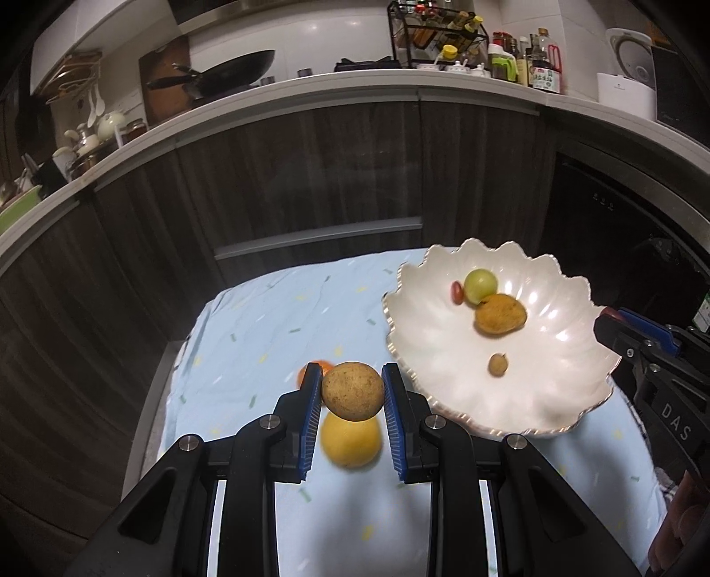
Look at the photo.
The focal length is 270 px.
Estimate the distance between the camera and the spot at pixel column 450, row 392. Tell me briefly. 25.6 centimeters.
Estimate the distance between the camera and the spot at pixel column 548, row 199. Tell me briefly. 61.0 centimeters.
Estimate the distance between the camera and the spot at pixel column 235, row 176. Tell me briefly. 57.4 centimeters.
Estimate the distance between the camera and the spot at pixel column 285, row 512. Tell me briefly. 18.7 centimeters.
Estimate the distance between the camera and the spot at pixel column 204, row 460. Tell me briefly. 5.8 centimeters.
Estimate the distance between the camera and the spot at pixel column 512, row 205. Tell me briefly. 67.2 centimeters.
What's the distance to the spot at pixel column 242, row 151 from the camera position? Tell me briefly. Roughly 53.4 centimeters.
Say how far the spot at pixel column 512, row 205 is from the spot at pixel column 450, row 392. Tell me briefly. Approximately 67.9 centimeters.
